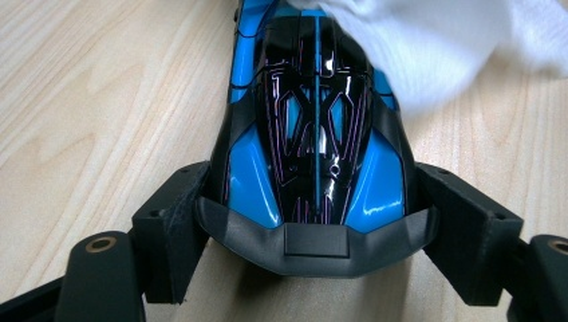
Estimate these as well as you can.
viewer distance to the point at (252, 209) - 8 cm.
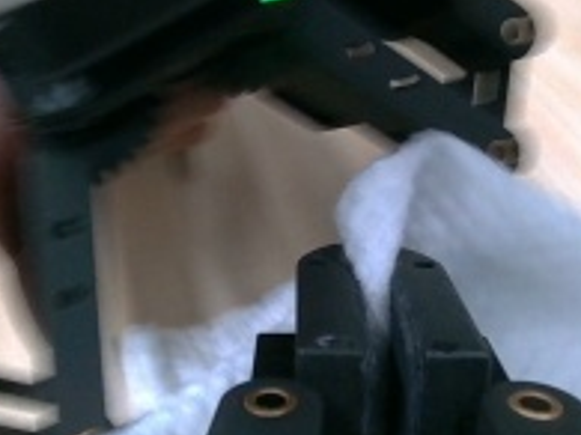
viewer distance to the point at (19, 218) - 9 cm.
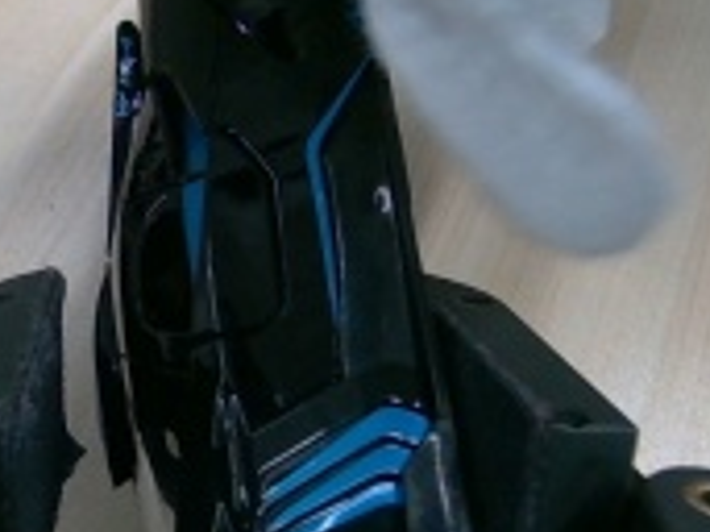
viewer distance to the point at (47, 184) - 17 cm.
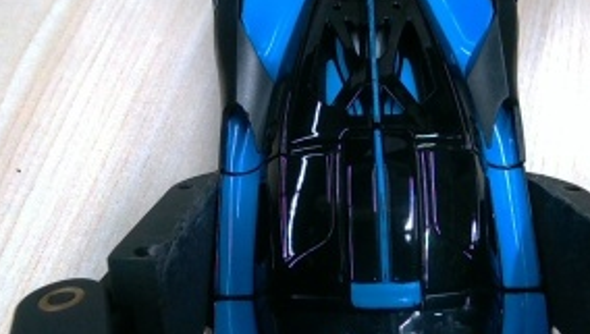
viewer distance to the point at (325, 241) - 8 cm.
